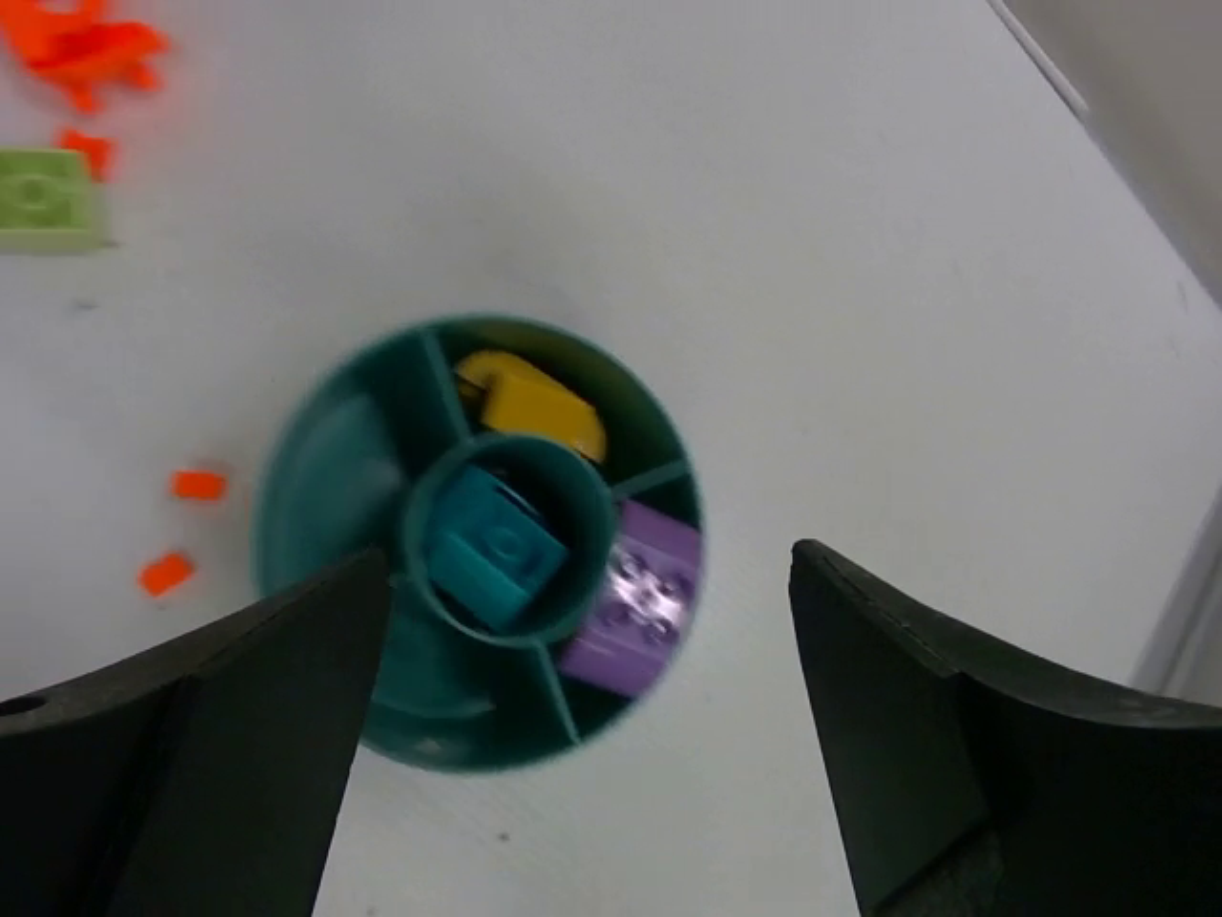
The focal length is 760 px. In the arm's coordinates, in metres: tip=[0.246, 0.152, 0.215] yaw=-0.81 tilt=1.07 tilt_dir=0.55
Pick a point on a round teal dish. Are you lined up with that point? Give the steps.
Round teal dish: at (472, 698)
Spot straight below the gripper: (499, 571)
Gap right in the image ≈ 0.008 m (measured parallel to the ground, though from here the point appears left of the landing spot)
Gap up in the image ≈ -0.047 m
Image right, in the arm's axes = (cos(yaw), sin(yaw)) = (cos(-0.81), sin(-0.81)) = (0.689, -0.724)
Image up, in the arm's axes = (-sin(yaw), cos(yaw)) = (0.724, 0.689)
Move = gap right × image right + gap up × image up = 0.008 × (0.689, -0.724) + (-0.047) × (0.724, 0.689) = (-0.029, -0.038) m
New position = tip + move = (0.246, 0.152) + (-0.029, -0.038) = (0.217, 0.114) m
Distance to move = √((-0.029)² + (-0.038)²) = 0.048 m
Lined up (within 0.02 m)? 0.048 ≥ 0.02, so no
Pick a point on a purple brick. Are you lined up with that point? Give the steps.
Purple brick: at (631, 635)
Spot straight below the gripper: (499, 571)
Gap right in the image ≈ 0.044 m
Gap up in the image ≈ -0.020 m
Image right, in the arm's axes = (cos(yaw), sin(yaw)) = (cos(-0.81), sin(-0.81)) = (0.689, -0.724)
Image up, in the arm's axes = (-sin(yaw), cos(yaw)) = (0.724, 0.689)
Move = gap right × image right + gap up × image up = 0.044 × (0.689, -0.724) + (-0.020) × (0.724, 0.689) = (0.016, -0.046) m
New position = tip + move = (0.246, 0.152) + (0.016, -0.046) = (0.262, 0.106) m
Distance to move = √(0.016² + (-0.046)²) = 0.049 m
Lined up (within 0.02 m)? 0.049 ≥ 0.02, so no
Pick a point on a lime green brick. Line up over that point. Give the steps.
Lime green brick: at (48, 199)
Spot straight below the gripper: (499, 571)
Gap right in the image ≈ -0.150 m
Gap up in the image ≈ 0.136 m
Image right, in the arm's axes = (cos(yaw), sin(yaw)) = (cos(-0.81), sin(-0.81)) = (0.689, -0.724)
Image up, in the arm's axes = (-sin(yaw), cos(yaw)) = (0.724, 0.689)
Move = gap right × image right + gap up × image up = -0.150 × (0.689, -0.724) + 0.136 × (0.724, 0.689) = (-0.005, 0.202) m
New position = tip + move = (0.246, 0.152) + (-0.005, 0.202) = (0.241, 0.354) m
Distance to move = √((-0.005)² + 0.202²) = 0.202 m
Lined up to begin with (within 0.02 m)? 0.202 ≥ 0.02, so no
